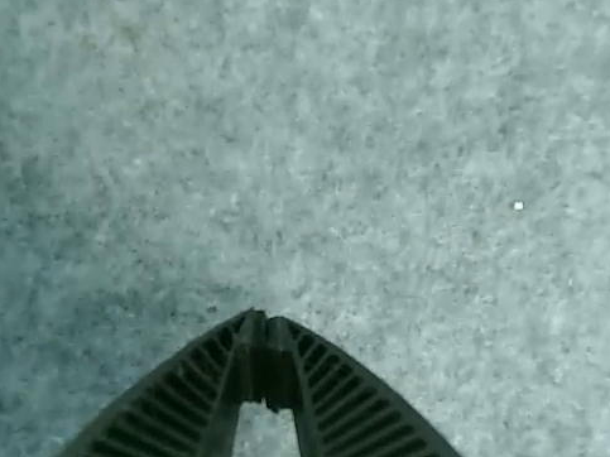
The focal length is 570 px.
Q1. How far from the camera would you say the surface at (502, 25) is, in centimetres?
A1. Close to 14.9 centimetres.

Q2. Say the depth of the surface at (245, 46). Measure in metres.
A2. Around 0.144 metres.

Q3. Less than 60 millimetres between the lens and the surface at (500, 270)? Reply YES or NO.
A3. NO

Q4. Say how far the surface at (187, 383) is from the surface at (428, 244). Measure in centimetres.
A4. ~6.9 centimetres

